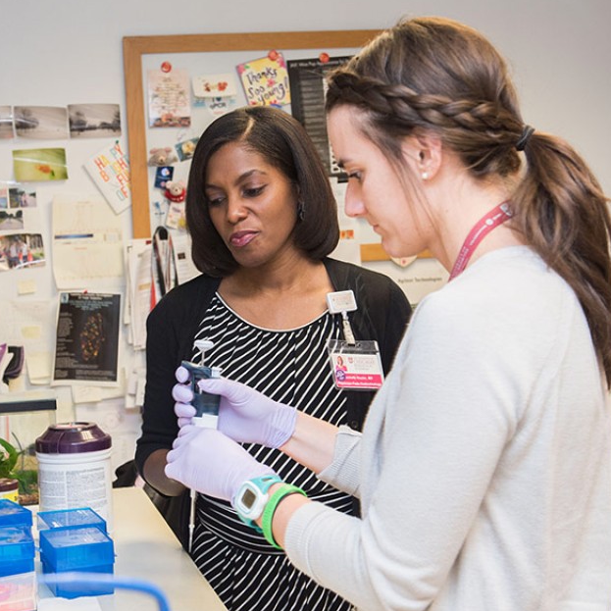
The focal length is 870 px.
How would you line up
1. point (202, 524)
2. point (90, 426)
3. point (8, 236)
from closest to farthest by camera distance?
1. point (90, 426)
2. point (202, 524)
3. point (8, 236)

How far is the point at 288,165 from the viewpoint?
5.98 feet

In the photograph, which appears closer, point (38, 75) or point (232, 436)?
point (232, 436)

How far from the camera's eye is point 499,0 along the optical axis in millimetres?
3262

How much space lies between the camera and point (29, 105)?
2882 millimetres

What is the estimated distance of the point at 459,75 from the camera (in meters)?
0.90

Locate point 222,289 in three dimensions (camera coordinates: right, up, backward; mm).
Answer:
(-176, 33, -1826)

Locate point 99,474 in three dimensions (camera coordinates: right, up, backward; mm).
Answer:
(-319, -262, -1343)

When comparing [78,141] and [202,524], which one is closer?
[202,524]

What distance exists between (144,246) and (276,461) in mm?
1494

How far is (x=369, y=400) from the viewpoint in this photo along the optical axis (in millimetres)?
1704

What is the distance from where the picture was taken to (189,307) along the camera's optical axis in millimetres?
1793

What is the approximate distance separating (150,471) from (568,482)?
3.28 feet

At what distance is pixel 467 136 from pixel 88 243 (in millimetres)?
2240

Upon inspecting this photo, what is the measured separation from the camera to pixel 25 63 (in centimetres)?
287

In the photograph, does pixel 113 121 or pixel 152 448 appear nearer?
pixel 152 448

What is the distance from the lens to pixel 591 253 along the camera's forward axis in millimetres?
896

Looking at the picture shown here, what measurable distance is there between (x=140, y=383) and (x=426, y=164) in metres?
2.18

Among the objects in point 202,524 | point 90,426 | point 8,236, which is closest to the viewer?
point 90,426

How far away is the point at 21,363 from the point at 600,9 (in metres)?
2.52

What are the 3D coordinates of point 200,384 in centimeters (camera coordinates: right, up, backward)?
(-16, -12, -133)

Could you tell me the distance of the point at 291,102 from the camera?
10.2ft

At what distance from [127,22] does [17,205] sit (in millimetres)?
725
